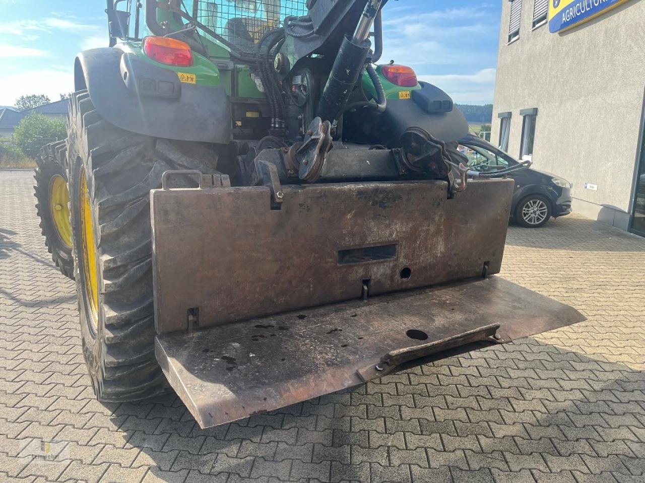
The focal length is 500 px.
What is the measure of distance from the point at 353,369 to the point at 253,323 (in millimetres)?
630

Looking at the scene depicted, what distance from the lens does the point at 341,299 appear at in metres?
2.92

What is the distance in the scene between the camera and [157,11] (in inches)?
139

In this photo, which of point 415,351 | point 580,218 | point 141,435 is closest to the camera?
point 415,351

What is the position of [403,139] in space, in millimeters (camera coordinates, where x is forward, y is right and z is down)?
(3125, 504, -635)

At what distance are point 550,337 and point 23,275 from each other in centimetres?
577

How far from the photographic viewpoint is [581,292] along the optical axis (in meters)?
5.70

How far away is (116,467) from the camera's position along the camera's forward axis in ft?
8.32

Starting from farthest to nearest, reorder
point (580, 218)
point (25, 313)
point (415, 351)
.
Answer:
point (580, 218) > point (25, 313) > point (415, 351)

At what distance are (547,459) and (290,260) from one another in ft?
5.71

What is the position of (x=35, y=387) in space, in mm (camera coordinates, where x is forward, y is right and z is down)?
(3295, -1887, 961)

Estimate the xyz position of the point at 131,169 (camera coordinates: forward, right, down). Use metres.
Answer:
(2.74, -1.04, -0.39)

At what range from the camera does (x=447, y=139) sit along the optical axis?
151 inches

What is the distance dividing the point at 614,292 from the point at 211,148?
4.97 meters

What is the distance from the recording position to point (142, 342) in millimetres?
2559

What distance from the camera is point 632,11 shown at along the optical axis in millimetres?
9531

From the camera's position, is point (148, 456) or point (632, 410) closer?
point (148, 456)

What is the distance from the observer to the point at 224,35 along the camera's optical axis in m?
3.75

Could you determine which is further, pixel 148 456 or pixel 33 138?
pixel 33 138

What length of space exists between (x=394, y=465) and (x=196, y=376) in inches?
46.9

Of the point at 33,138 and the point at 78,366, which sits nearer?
the point at 78,366

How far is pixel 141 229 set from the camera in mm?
2590

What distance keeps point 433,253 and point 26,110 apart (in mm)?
82536
